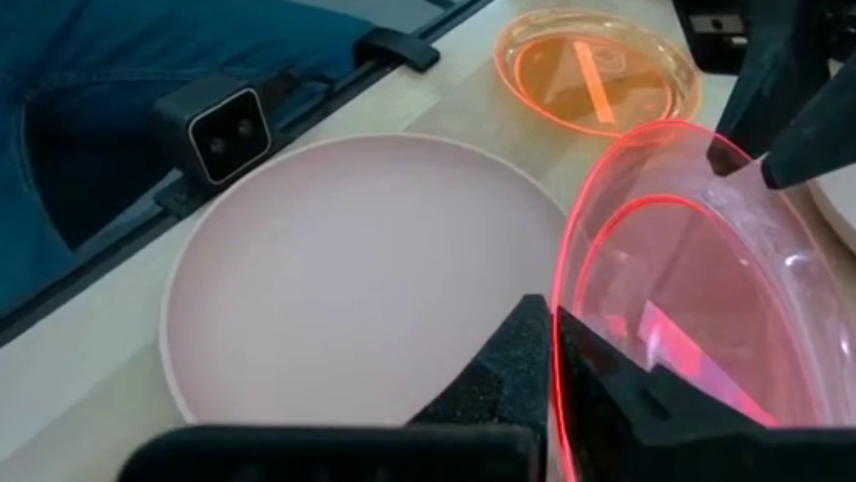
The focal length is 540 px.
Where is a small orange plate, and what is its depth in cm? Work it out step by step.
Position in the image: (592, 70)
Edge pixels: (498, 45), (699, 103)
Apparent size = sqrt((699 - 498)^2 + (103 - 45)^2) = 209 px
Physical size ≈ 15.5 cm
Distance = focal length * physical size / apparent size = 540 * 15.5 / 209 = 40.0 cm
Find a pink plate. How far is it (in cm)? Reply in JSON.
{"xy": [366, 255], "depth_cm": 27.8}
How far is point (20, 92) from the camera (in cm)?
42.3
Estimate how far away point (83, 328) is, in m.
0.24
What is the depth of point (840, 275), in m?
0.32
